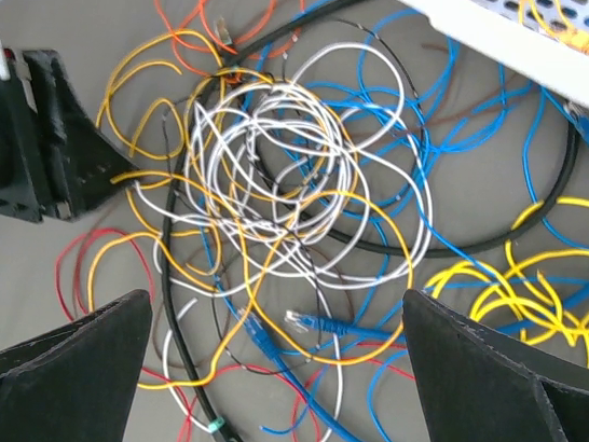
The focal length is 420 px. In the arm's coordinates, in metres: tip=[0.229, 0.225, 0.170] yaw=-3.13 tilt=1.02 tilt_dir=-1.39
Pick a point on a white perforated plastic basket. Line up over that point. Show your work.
White perforated plastic basket: pixel (482, 22)
Going straight down, the gripper lands at: (335, 296)
Offset right in the picture ≈ 0.082 m
Offset up in the picture ≈ 0.124 m
Picture right, in the arm's axes = (cos(yaw), sin(yaw)) = (cos(-3.13), sin(-3.13)) = (-1.000, -0.012)
Picture up, in the arm's axes = (-sin(yaw), cos(yaw)) = (0.012, -1.000)
Move = offset right × picture right + offset up × picture up = 0.082 × (-1.000, -0.012) + 0.124 × (0.012, -1.000) = (-0.081, -0.125) m
Target = tip + move = (0.229, 0.225) + (-0.081, -0.125) = (0.148, 0.100) m
Distance to move = √((-0.081)² + (-0.125)²) = 0.149 m
Lined up before the move (within 0.02 m)? 0.149 ≥ 0.02, so no
